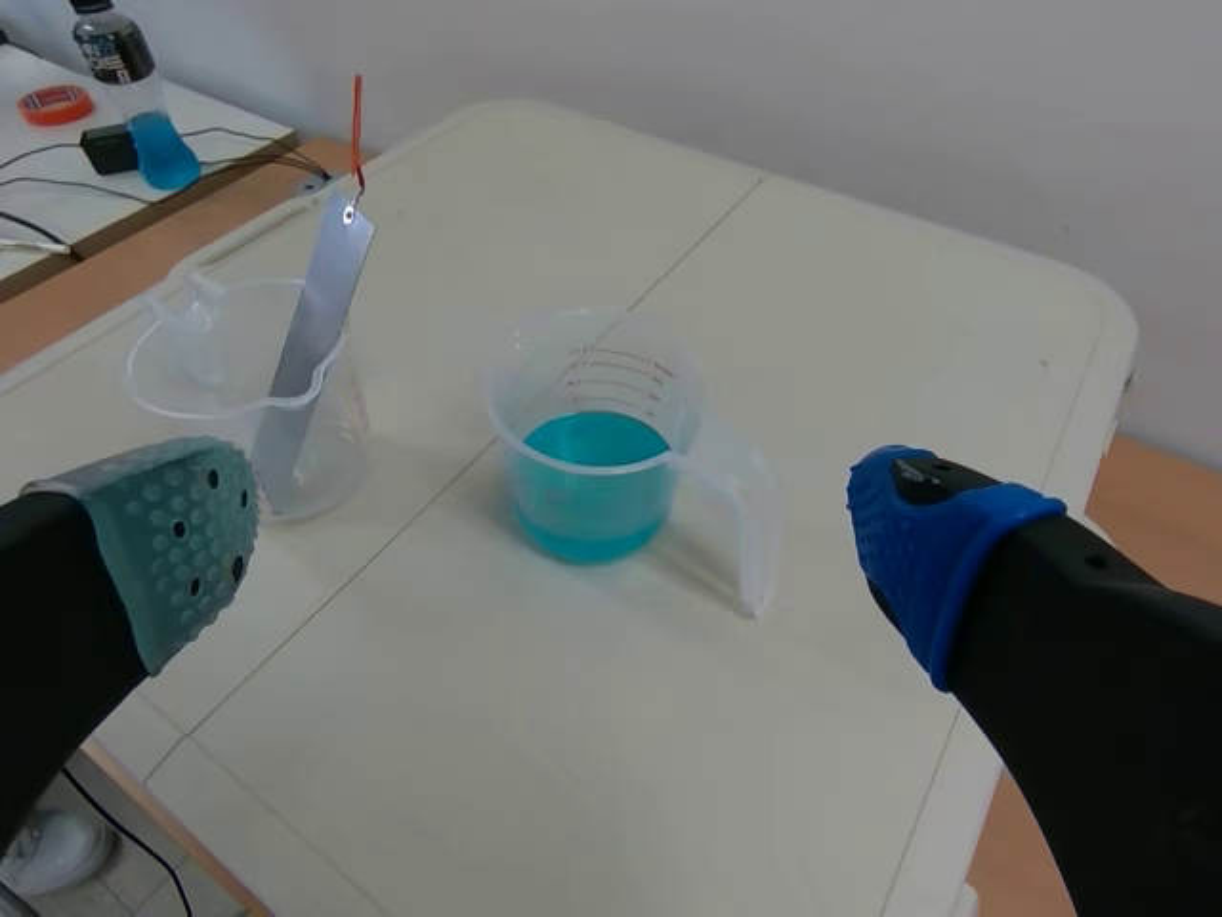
If the wrist camera rolled 180 degrees about its lens axis, on which side of the handle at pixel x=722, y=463 would the blue solution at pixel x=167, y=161 appear, left or right?
Right.
Which side of the frame, left or right, would you cut away to lose the blue solution while keeping the handle?
Left.
Is the right half of the image free of the small bottle at pixel x=111, y=42?
Yes.
If the robot must leave behind whichever item appears nearer the top of the photo, which of the blue solution or the handle does it take?
The handle.
